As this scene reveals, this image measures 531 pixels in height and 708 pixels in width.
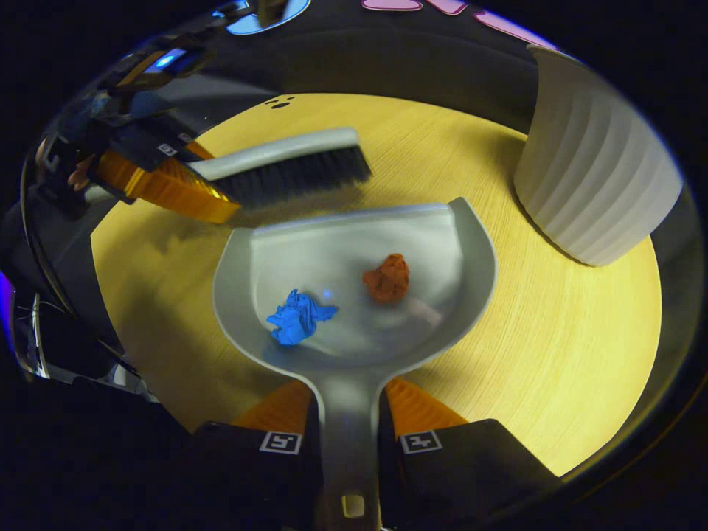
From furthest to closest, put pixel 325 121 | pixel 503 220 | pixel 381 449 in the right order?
pixel 325 121, pixel 503 220, pixel 381 449

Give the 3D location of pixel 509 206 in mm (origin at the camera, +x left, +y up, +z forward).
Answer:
(-174, 76, 214)

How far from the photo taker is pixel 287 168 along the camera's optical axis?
15.3 centimetres

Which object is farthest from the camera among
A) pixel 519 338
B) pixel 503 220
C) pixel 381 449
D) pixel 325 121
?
pixel 325 121

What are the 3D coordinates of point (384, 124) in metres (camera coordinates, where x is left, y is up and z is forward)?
(-0.051, 0.260, 0.317)

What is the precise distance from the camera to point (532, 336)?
146mm

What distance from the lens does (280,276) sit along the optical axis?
18.3 centimetres

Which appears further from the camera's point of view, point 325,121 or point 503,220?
point 325,121

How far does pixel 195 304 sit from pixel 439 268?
0.22 m

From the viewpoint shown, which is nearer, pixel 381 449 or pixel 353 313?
pixel 381 449

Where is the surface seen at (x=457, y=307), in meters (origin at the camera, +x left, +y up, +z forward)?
(-0.072, -0.032, 0.150)

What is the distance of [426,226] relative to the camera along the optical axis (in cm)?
18.1

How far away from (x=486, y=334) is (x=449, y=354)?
35 mm

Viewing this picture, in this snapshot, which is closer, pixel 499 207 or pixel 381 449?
pixel 381 449

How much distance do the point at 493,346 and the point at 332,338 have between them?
0.12 meters

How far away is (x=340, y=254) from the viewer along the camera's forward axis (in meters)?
0.18

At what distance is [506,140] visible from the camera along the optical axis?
0.945ft

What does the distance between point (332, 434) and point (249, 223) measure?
232 mm

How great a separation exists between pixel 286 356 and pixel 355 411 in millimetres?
68

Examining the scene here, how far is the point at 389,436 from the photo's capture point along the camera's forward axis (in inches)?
2.68

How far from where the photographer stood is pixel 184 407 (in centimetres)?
13.7

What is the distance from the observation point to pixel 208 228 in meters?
0.24

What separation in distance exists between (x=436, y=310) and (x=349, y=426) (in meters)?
0.10
